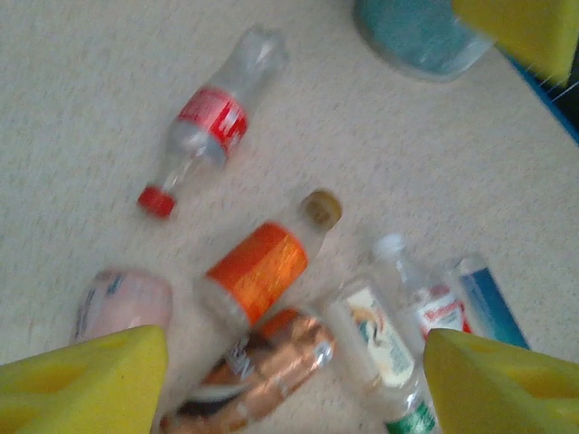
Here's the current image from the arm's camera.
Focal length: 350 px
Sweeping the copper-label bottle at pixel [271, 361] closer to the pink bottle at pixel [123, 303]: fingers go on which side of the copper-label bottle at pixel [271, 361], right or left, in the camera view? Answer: right
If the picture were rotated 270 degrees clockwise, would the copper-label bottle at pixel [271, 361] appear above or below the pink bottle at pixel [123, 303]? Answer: above
